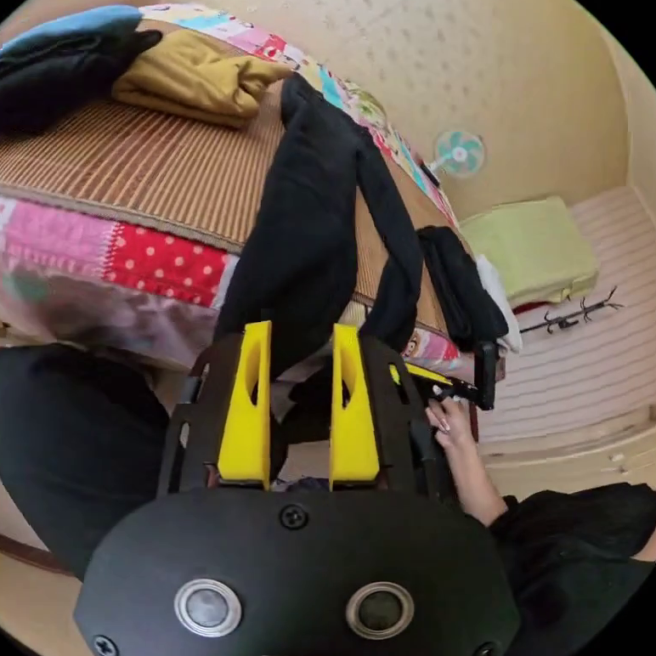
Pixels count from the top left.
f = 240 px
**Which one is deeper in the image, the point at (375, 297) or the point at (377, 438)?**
point at (375, 297)

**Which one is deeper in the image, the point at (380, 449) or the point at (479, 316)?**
point at (479, 316)

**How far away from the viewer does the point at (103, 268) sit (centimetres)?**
15.3

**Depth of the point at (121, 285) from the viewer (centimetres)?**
17.1

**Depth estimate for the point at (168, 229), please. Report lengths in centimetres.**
18.5

